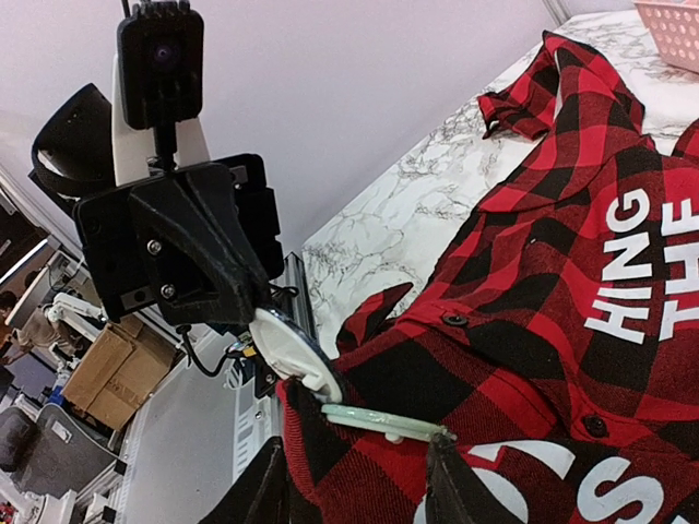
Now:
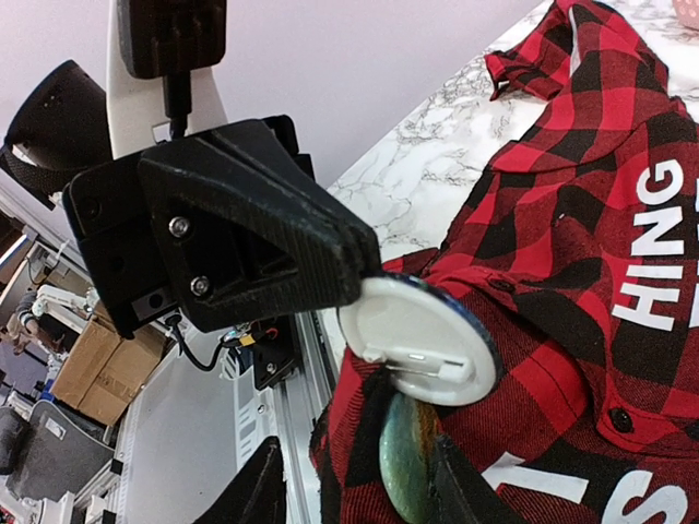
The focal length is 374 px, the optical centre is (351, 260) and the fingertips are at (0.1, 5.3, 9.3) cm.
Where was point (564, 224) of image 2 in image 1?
[537, 253]
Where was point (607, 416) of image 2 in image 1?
[581, 423]
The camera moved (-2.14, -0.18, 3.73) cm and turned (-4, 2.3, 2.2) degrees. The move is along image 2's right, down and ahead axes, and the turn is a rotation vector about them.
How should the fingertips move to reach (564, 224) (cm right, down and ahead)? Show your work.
Match in image 1: (537, 253)
Lens distortion: too large to triangulate
Estimated depth ≈ 20.9 cm
Right of the camera ≈ 13.4 cm
Down from the camera ≈ -2.3 cm
Offset = (right, down, depth) − fingertips = (13.4, -2.3, 20.9) − (0.1, 5.3, 9.3) = (13.3, -7.6, 11.6) cm
Between the fingers? no
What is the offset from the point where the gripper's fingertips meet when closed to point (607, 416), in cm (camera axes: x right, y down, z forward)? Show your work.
Match in image 1: (581, 423)
Lens distortion: too large to triangulate
Estimated depth ≈ 13.5 cm
Right of the camera ≈ 12.0 cm
Down from the camera ≈ 7.3 cm
Offset = (right, down, depth) − fingertips = (12.0, 7.3, 13.5) − (0.1, 5.3, 9.3) = (11.9, 2.0, 4.2) cm
Between the fingers? no
